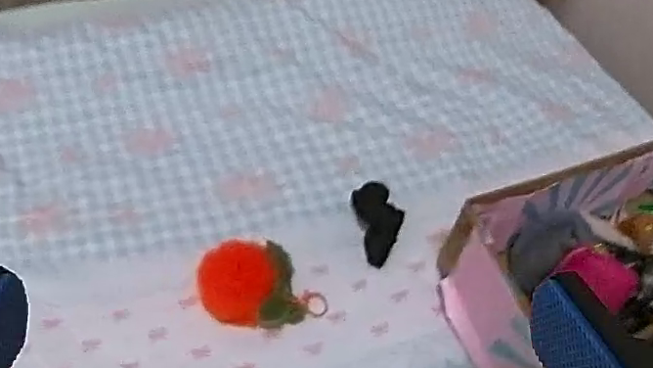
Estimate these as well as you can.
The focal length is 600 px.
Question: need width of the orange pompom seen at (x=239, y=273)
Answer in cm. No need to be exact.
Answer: 7 centimeters

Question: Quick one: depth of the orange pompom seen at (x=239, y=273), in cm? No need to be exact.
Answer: 47 centimeters

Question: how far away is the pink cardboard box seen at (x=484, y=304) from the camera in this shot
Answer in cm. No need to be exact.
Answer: 45 centimeters

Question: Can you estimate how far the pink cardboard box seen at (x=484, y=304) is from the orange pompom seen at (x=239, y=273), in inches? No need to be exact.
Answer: 8 inches

